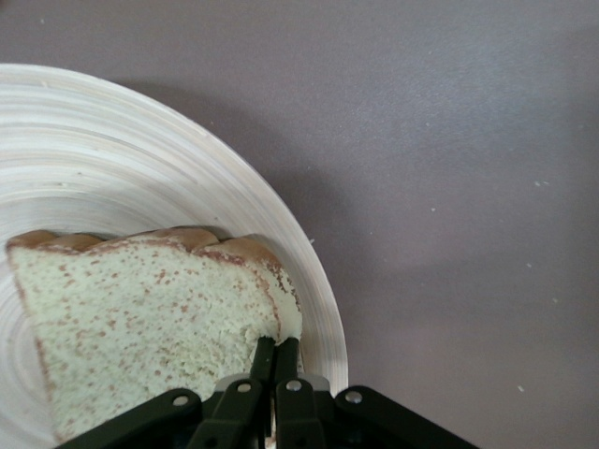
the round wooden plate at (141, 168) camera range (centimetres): 18
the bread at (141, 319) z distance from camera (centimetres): 18
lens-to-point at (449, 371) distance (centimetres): 22
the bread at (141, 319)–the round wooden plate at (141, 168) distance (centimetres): 7
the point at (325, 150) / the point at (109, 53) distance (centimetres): 12
